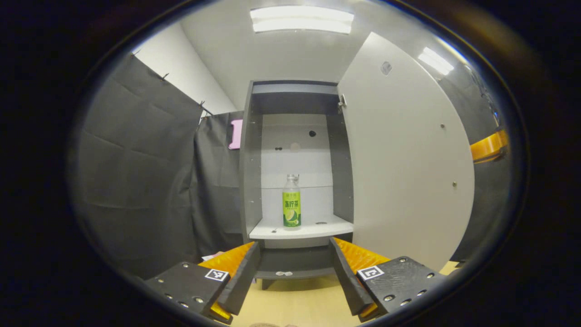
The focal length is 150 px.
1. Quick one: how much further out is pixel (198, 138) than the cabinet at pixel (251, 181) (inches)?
about 25.7 in
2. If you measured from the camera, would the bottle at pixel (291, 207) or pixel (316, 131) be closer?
the bottle at pixel (291, 207)
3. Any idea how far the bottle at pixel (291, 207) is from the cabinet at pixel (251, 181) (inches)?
about 7.2 in
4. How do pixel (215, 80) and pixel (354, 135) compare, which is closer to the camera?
pixel (354, 135)
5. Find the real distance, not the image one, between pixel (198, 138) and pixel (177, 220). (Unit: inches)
about 34.3 in
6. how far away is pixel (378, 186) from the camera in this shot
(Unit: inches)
about 12.6 in
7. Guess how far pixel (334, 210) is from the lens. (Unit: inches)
about 26.8 in
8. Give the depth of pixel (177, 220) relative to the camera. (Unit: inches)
about 29.5 in
